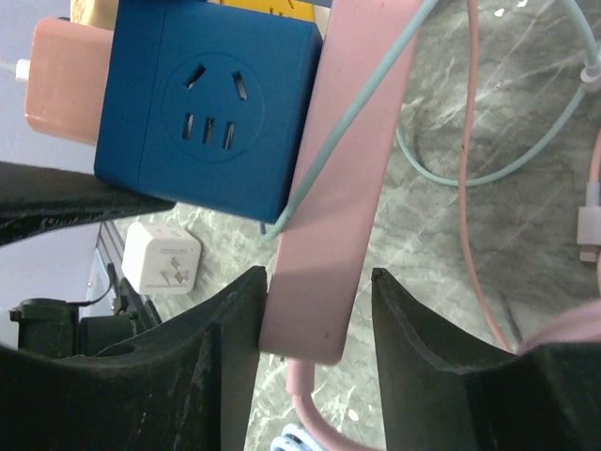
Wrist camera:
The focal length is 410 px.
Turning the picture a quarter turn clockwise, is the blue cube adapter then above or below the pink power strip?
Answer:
Above.
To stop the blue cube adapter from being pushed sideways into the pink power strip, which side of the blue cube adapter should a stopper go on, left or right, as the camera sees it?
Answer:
Right.
